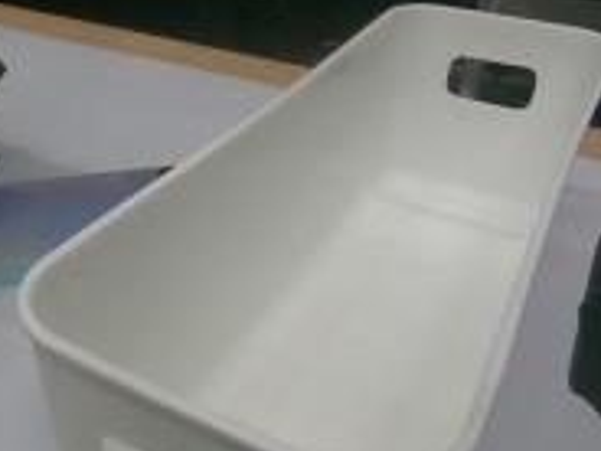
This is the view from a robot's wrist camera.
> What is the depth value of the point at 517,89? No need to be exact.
Approx. 217cm.
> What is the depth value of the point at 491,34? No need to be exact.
Approx. 35cm.
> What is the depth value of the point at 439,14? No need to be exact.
Approx. 35cm.
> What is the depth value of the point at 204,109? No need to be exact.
Approx. 46cm.
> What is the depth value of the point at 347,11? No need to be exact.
Approx. 214cm.
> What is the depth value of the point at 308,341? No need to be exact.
Approx. 28cm.
